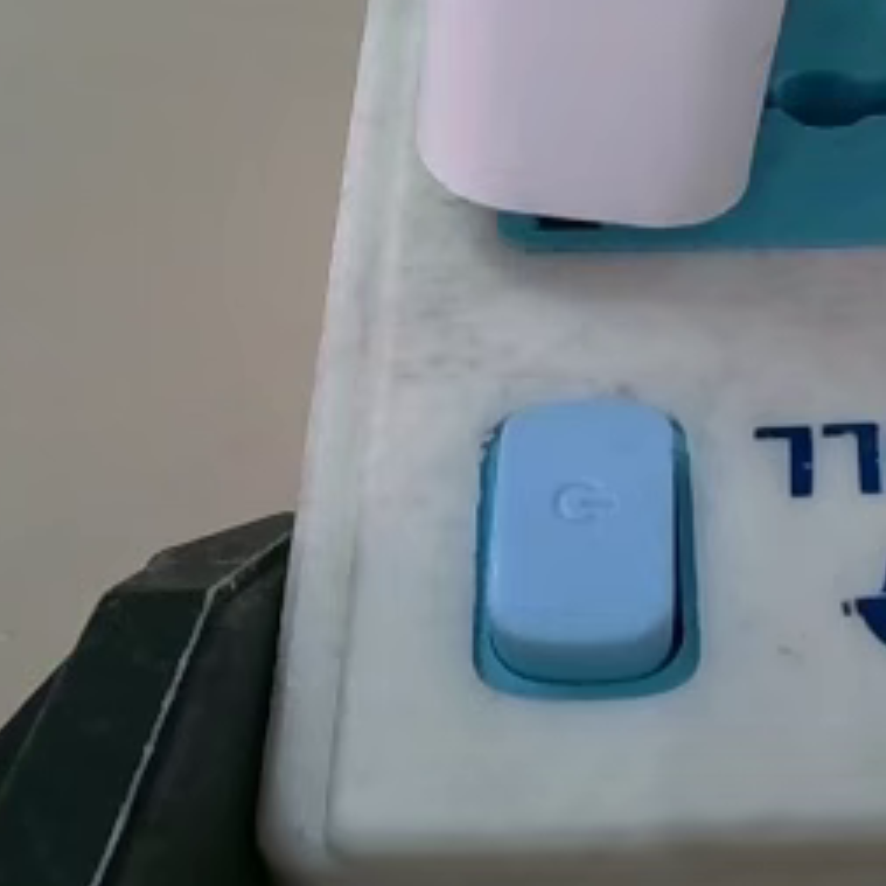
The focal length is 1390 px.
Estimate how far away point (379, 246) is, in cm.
9.5
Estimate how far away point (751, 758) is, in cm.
7.5
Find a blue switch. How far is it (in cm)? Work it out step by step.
Pixel: (579, 530)
Edges: (485, 542), (677, 542)
Apparent span = 677 − 485 = 192 px
Physical span ≈ 1.1 cm
Depth = focal length × physical span / apparent span = 1390 × 1.1 / 192 = 8.0 cm
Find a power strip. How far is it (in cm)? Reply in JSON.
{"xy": [754, 516], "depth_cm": 8.4}
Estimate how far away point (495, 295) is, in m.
0.09
